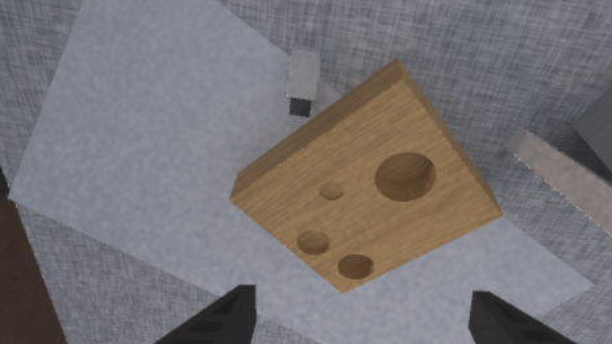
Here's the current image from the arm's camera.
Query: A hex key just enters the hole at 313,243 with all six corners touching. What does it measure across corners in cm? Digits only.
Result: 2
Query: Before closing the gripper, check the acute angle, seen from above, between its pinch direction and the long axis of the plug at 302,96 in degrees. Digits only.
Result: 83
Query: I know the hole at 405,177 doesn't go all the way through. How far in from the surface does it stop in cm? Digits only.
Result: 2
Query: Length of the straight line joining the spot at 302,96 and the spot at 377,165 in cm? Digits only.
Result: 6
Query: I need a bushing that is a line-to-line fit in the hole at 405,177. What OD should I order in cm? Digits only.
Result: 4
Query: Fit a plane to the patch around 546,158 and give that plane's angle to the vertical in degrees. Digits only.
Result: 0
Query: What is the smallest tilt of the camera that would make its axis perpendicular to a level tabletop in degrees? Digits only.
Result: 36
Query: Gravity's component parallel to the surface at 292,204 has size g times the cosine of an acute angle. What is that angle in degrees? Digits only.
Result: 90
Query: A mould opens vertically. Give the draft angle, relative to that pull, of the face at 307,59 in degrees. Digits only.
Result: 84
